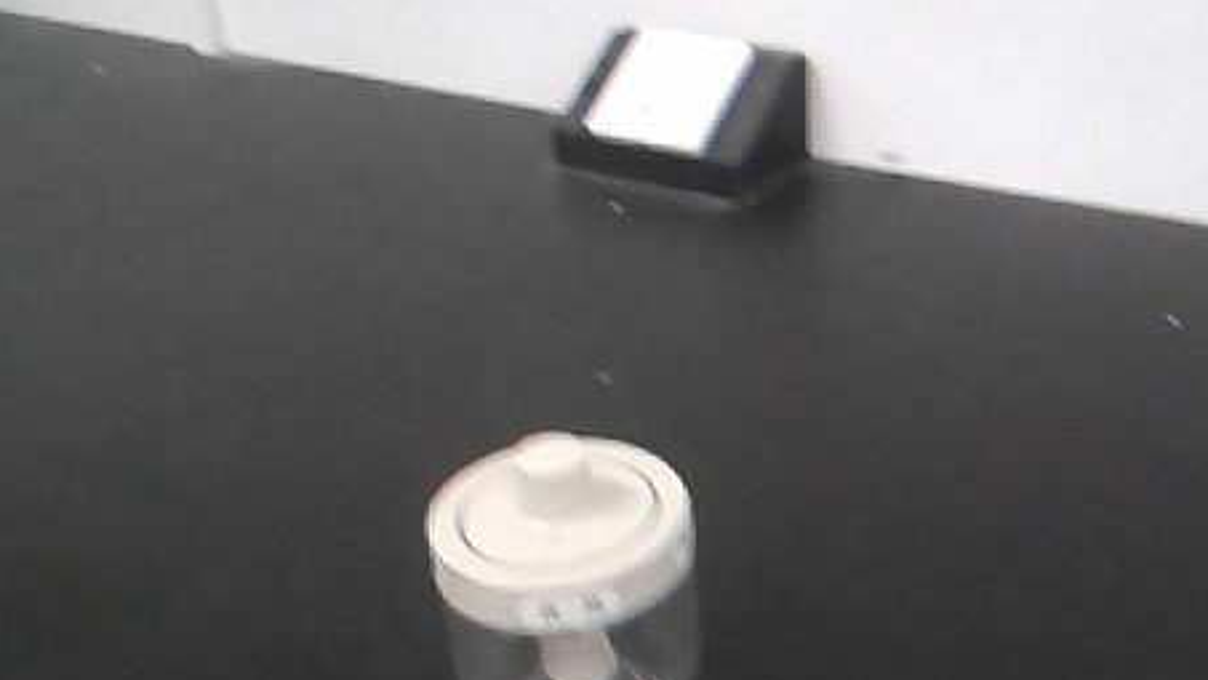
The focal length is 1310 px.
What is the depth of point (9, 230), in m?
0.813
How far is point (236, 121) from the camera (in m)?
0.967
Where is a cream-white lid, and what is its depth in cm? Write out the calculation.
Location: (564, 532)
Edge pixels: (428, 533), (692, 533)
Apparent span = 692 - 428 = 264 px
Actual span: about 8.1 cm
Depth = focal length * actual span / apparent span = 1310 * 8.1 / 264 = 40.2 cm
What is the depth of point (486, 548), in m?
0.394
